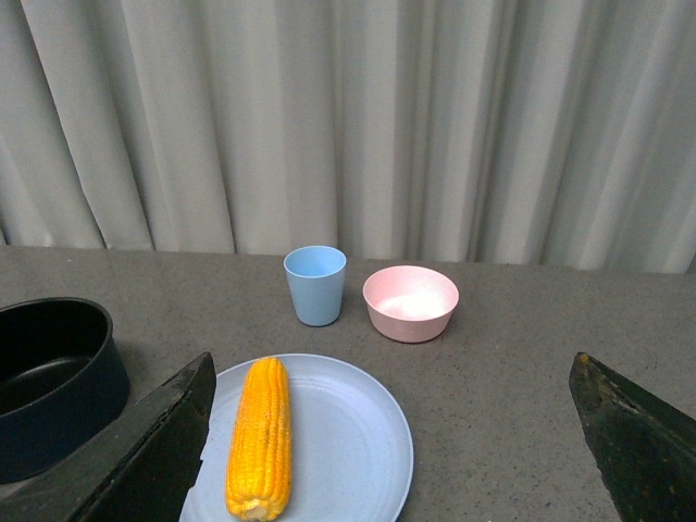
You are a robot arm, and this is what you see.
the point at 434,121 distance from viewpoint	63.9 centimeters
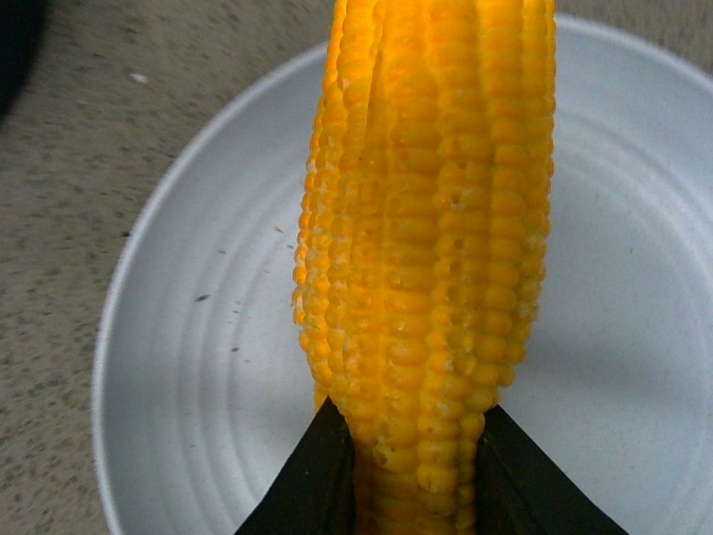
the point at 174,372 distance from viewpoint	14.4 centimeters
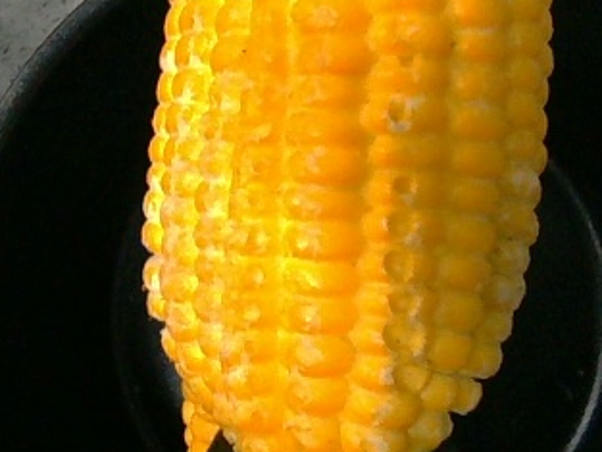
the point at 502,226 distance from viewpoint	8.5 centimeters
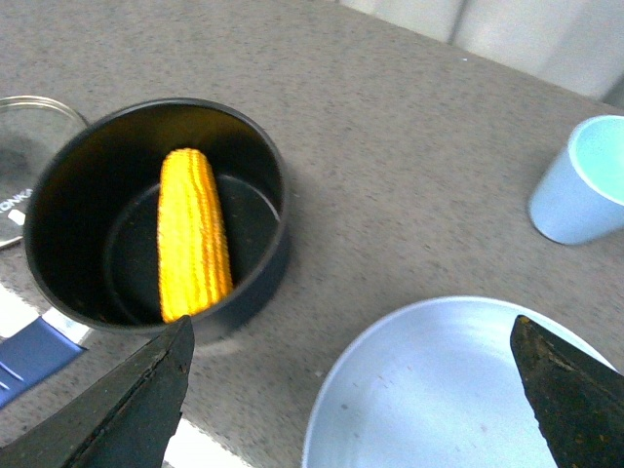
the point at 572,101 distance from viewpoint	39.3 centimeters
